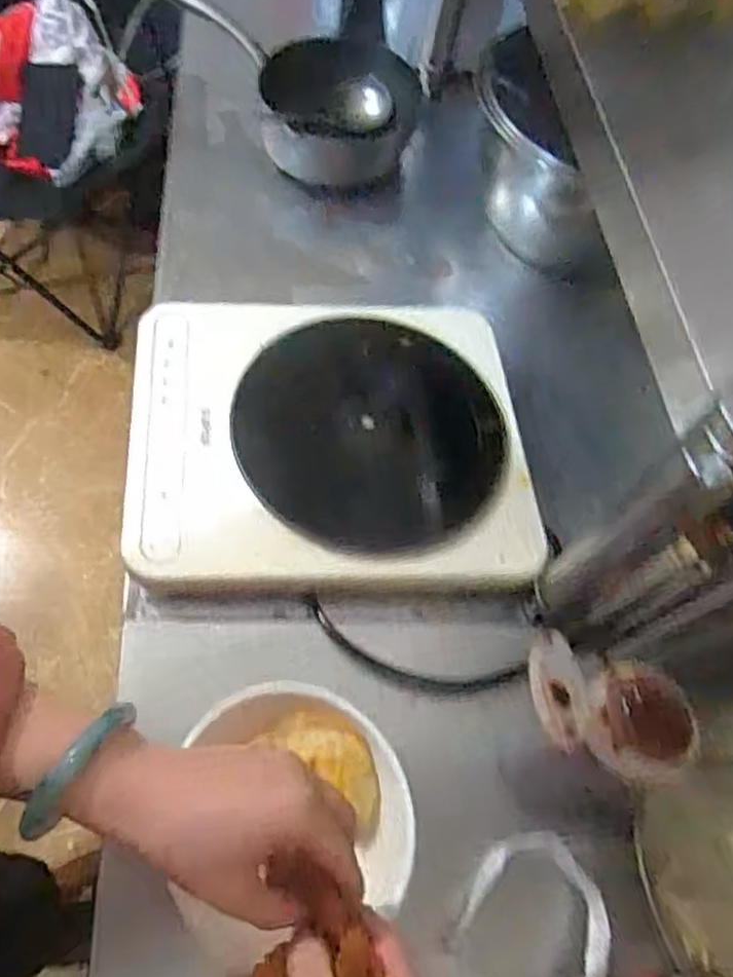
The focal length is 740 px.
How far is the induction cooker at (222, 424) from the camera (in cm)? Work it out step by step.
Edge pixels: (125, 464), (528, 464)
Physical size ≈ 32.0 cm
Apparent size = 528 − 125 = 403 px
Distance from the camera = focal length × physical size ÷ apparent size = 740 × 32.0 ÷ 403 = 58.8 cm
